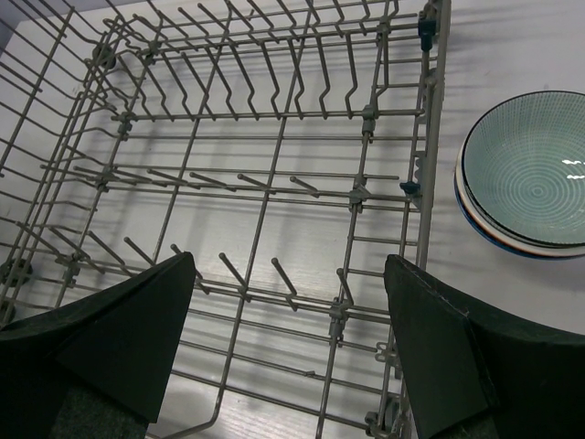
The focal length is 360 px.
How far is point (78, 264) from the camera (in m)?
0.405
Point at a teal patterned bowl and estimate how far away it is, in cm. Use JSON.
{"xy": [530, 168], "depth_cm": 27.4}
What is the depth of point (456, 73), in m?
0.368
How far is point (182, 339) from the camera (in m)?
0.352
